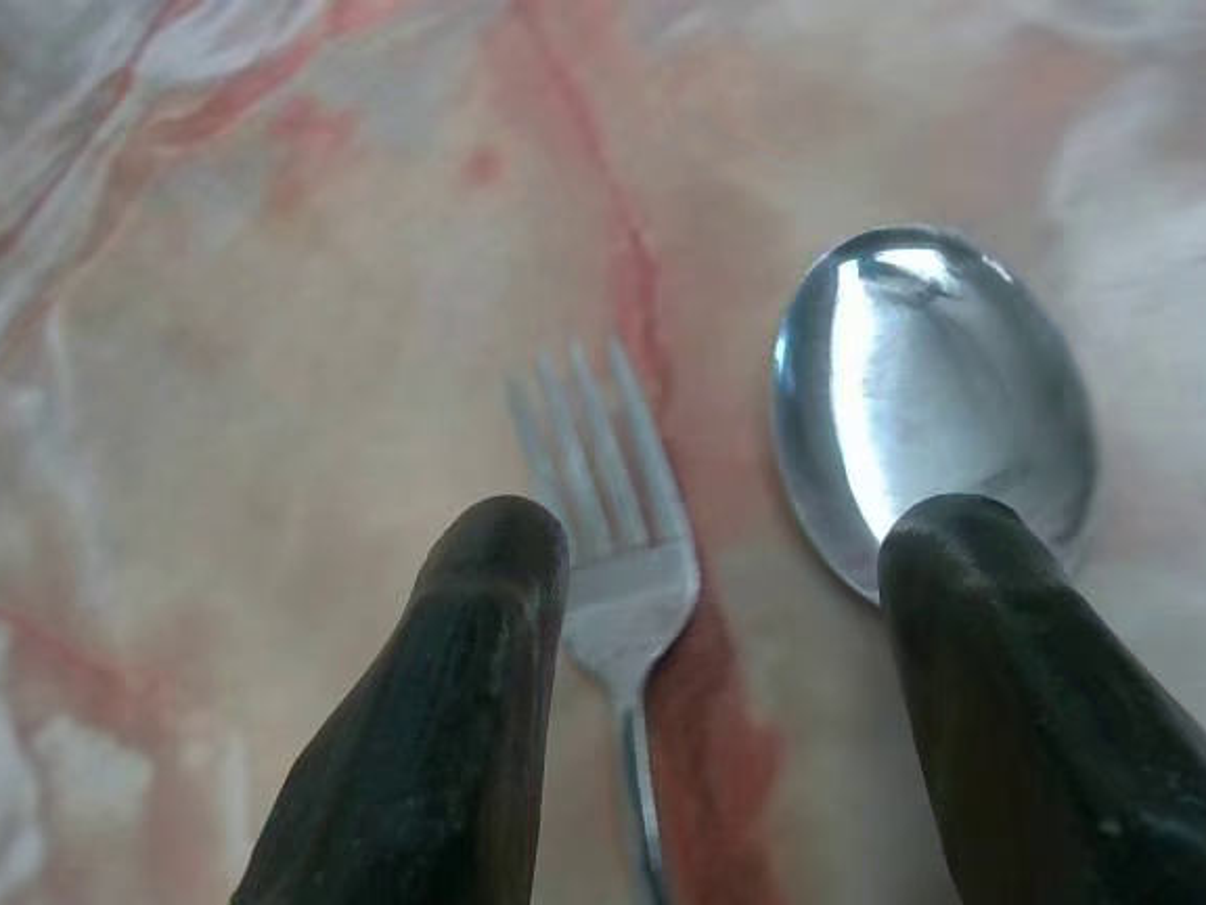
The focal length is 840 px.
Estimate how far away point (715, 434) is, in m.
0.13
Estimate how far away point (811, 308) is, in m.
0.12
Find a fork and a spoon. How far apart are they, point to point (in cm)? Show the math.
Fork: pixel (635, 564), depth ≈ 12.8 cm
Spoon: pixel (924, 376), depth ≈ 12.1 cm
Gap in the image plane ≈ 5.0 cm
Depth gap = 12.8 - 12.1 = 0.7 cm
Total distance = √(gap in the image plane² + depth gap²) = √(5.0² + 0.7²) = 5.0 cm
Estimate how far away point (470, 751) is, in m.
0.06
